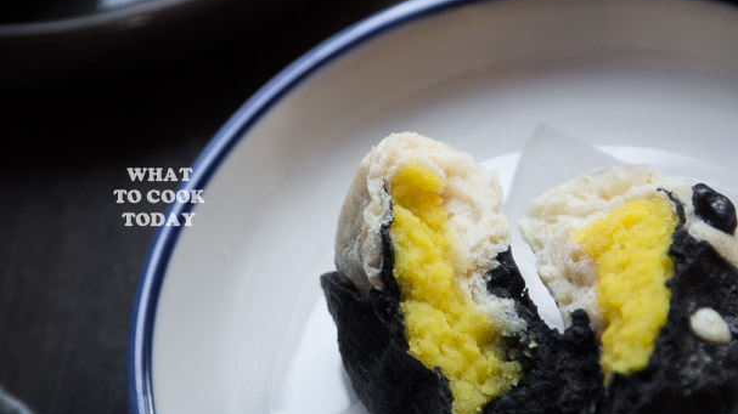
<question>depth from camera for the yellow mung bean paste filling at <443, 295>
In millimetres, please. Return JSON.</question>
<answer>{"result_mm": 280}</answer>
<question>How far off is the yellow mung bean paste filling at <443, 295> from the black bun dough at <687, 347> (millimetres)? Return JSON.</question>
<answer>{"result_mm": 45}</answer>
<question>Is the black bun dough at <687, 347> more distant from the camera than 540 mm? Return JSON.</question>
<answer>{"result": false}</answer>
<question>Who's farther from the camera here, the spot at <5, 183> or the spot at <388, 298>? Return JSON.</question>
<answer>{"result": "spot at <5, 183>"}</answer>
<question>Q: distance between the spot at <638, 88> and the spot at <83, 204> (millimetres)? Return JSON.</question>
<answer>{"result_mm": 126}</answer>
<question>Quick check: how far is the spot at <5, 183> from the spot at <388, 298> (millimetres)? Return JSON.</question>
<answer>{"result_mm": 119}</answer>
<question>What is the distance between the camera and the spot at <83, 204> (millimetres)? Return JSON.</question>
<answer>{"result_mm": 352}</answer>
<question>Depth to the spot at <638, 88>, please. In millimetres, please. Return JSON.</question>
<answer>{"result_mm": 329}</answer>
